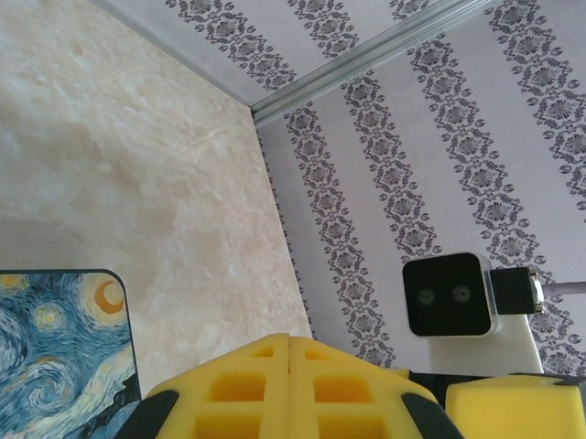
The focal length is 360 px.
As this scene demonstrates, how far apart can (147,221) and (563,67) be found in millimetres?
648

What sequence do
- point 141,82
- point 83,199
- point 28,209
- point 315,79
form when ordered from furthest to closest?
point 315,79 → point 141,82 → point 83,199 → point 28,209

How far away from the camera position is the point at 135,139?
394 millimetres

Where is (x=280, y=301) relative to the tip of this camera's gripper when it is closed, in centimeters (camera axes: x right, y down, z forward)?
(-1.0, 8.7, 46.2)

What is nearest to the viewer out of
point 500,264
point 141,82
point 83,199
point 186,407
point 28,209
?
point 186,407

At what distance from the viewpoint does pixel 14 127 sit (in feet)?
0.91

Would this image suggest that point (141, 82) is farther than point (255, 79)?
No

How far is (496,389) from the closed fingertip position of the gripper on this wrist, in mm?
56

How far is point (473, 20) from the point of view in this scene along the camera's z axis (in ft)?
2.02

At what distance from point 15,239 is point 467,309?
290 mm

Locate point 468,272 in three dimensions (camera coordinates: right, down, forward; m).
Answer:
(0.089, 0.024, 0.175)

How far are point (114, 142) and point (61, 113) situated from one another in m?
0.06

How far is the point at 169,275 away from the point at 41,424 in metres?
0.21

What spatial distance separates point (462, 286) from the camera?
174 millimetres

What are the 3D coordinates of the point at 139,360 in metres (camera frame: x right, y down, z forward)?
(-0.125, 0.118, 0.304)

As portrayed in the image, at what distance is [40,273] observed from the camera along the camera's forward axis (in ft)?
0.61

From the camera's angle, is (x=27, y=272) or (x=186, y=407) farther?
(x=27, y=272)

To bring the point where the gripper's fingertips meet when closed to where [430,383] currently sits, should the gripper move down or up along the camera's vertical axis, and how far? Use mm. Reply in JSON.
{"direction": "down", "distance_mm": 43}

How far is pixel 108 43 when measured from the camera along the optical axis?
406mm

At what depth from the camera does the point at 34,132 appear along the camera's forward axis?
291 mm

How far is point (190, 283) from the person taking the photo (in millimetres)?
394

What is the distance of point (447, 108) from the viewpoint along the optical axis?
62.5cm

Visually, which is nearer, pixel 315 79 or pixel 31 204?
pixel 31 204

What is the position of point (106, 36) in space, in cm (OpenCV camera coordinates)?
(-20.7, -21.4, 40.9)

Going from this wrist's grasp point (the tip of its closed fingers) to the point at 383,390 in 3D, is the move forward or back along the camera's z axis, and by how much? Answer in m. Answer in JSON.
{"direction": "back", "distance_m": 0.029}

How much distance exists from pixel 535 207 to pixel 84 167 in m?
0.61

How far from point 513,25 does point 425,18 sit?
14.0 centimetres
